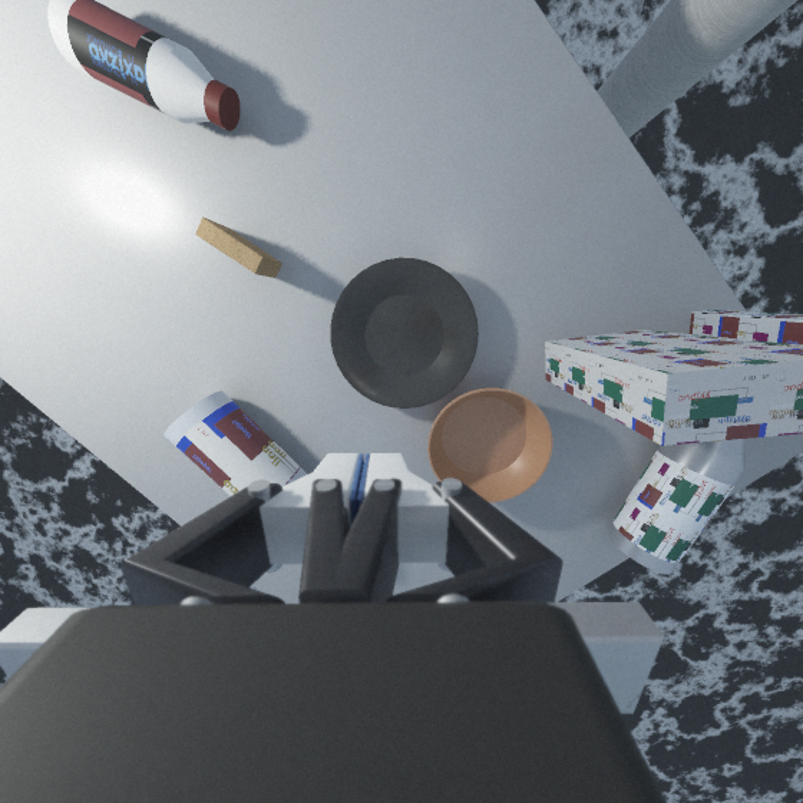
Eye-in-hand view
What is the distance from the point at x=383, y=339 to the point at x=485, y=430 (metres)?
0.15

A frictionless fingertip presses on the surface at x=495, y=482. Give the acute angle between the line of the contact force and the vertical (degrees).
57

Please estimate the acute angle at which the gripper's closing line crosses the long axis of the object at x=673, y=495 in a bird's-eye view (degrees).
70

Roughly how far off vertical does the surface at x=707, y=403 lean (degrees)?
90

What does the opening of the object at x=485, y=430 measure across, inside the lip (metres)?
0.12

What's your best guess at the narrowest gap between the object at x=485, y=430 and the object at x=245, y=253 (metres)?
0.22

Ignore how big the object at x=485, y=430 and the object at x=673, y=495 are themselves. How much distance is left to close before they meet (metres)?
0.11

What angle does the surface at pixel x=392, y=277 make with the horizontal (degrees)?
29

